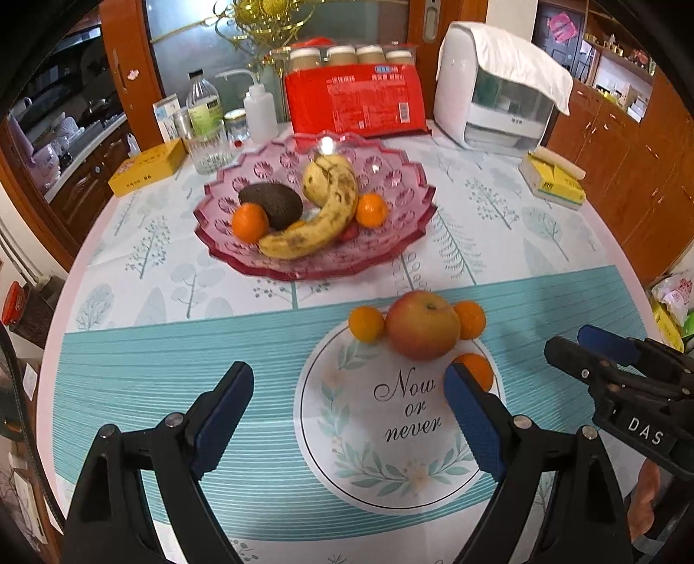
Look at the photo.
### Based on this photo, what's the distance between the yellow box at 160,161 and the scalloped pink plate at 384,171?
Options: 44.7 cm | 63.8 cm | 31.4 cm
44.7 cm

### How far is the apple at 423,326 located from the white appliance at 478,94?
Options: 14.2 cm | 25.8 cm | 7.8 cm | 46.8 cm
46.8 cm

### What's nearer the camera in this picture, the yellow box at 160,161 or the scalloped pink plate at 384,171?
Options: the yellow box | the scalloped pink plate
the scalloped pink plate

